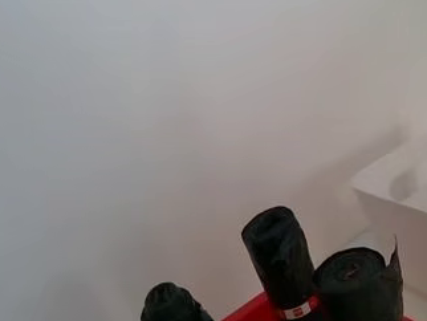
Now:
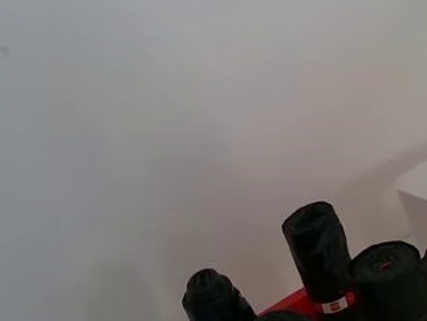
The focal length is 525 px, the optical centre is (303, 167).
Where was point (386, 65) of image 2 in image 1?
[338, 63]
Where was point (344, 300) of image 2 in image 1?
[306, 305]
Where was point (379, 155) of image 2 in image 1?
[334, 153]
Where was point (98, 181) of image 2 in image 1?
[42, 193]
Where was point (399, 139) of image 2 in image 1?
[353, 137]
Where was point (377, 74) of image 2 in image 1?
[329, 72]
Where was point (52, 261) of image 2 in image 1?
out of view
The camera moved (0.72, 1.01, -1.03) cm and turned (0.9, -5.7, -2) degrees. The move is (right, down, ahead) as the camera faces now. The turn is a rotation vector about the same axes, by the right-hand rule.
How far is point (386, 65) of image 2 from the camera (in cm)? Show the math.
In image 1: (338, 63)
Lens distortion: small
Without the rotation = (338, 63) rotated by (-0.9, 5.7, 2) degrees = (394, 73)
Parallax in x = 394 - 386 = 8 px, too small to triangulate
Estimated depth: about 60.0 cm
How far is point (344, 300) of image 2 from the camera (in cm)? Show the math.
In image 1: (306, 305)
Lens distortion: small
Without the rotation = (306, 305) rotated by (-0.9, 5.7, 2) degrees = (354, 316)
Parallax in y = 316 - 300 = 16 px
Pixels from centre = 316 - 167 = 149 px
Depth = (focal length * move down - pixels from centre * move ahead) / parallax = (525 * 1.01 - 149 * (-1.03)) / 16 = (530.25 - (-153.47)) / 16 = 683.72 / 16 = 42.7 cm
